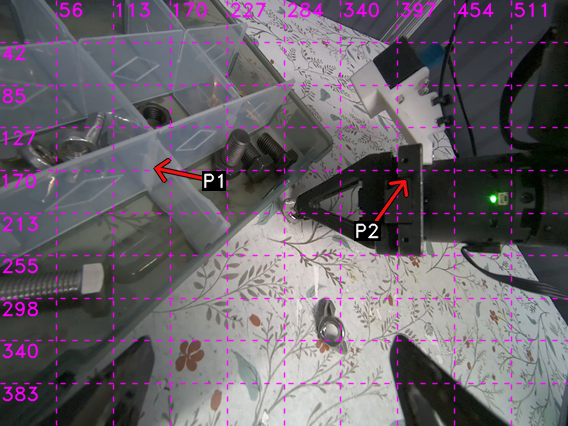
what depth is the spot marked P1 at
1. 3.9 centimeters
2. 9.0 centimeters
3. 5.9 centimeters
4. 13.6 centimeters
4
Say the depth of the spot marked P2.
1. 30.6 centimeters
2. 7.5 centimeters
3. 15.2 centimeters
3
